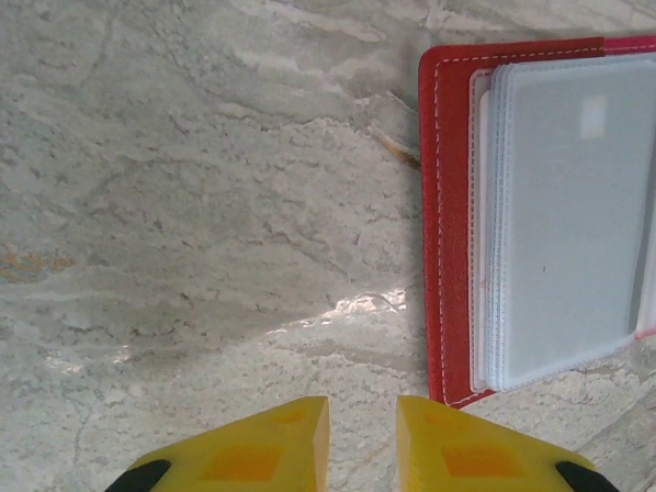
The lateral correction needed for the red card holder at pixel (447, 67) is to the right.
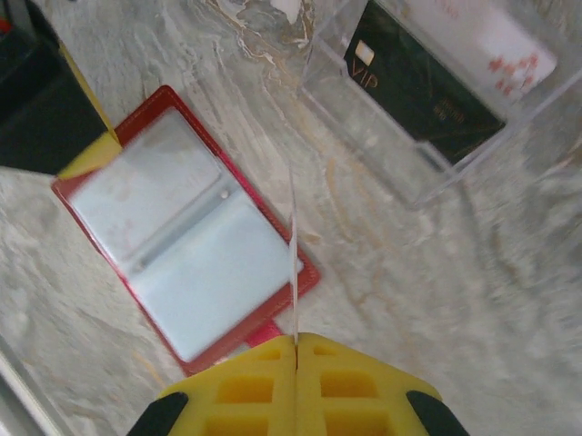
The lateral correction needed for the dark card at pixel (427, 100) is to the right.
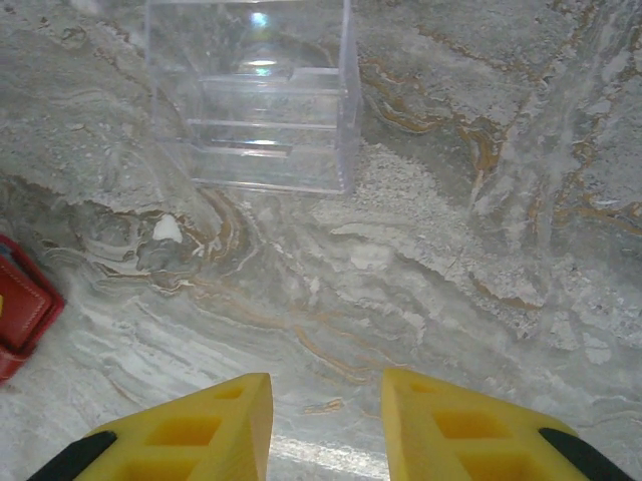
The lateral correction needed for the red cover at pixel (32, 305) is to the left.
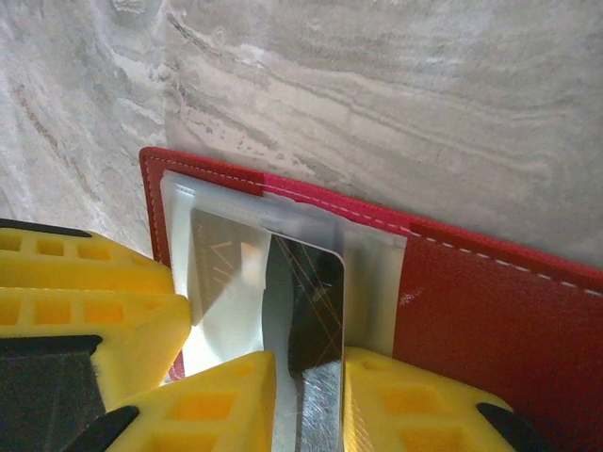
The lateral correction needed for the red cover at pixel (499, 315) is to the right.
